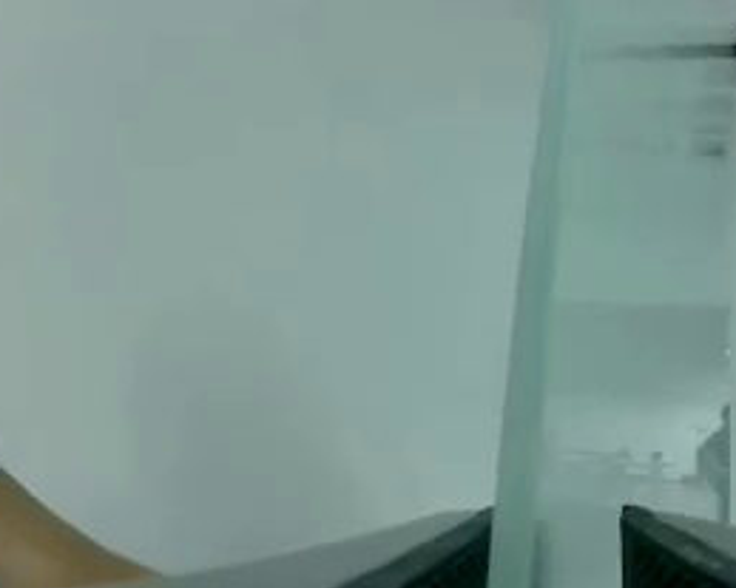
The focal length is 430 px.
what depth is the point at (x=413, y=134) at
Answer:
826 mm
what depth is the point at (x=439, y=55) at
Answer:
881 mm
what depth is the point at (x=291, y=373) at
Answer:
683 mm
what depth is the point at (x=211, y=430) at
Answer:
638 mm
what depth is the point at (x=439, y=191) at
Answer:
818 mm
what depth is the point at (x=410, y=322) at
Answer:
751 mm
